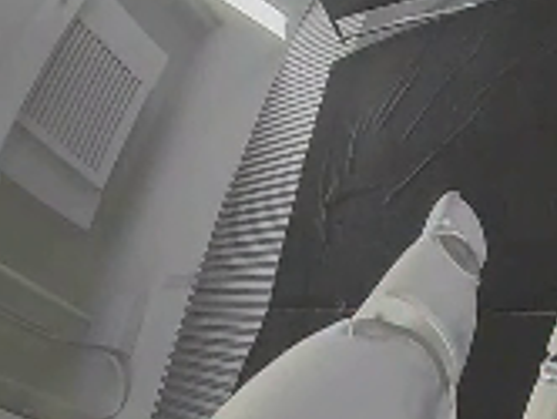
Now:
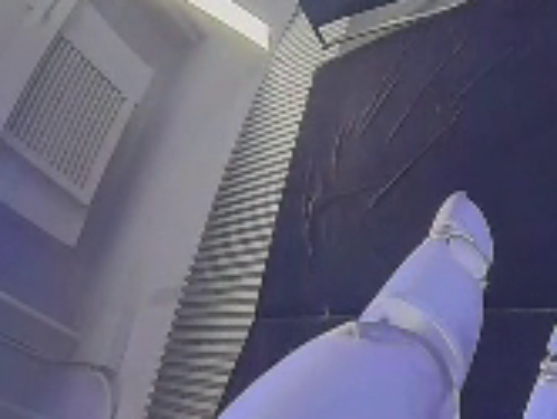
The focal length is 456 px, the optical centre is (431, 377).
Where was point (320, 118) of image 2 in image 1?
[336, 112]
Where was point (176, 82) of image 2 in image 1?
[191, 68]
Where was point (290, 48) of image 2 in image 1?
[307, 38]
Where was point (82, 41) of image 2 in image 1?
[98, 25]
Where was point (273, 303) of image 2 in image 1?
[287, 293]
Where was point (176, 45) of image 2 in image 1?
[191, 31]
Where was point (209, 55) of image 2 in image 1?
[225, 42]
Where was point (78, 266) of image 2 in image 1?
[92, 249]
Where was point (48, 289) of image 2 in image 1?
[61, 271]
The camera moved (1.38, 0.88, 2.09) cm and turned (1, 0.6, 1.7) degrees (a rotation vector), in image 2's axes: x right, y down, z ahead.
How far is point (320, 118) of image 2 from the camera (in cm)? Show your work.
Match in image 1: (336, 112)
Lens distortion: too large to triangulate
Depth by eye: about 128.0 cm
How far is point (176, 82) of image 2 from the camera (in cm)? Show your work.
Match in image 1: (191, 68)
Lens distortion: too large to triangulate
Depth by eye: about 184.5 cm
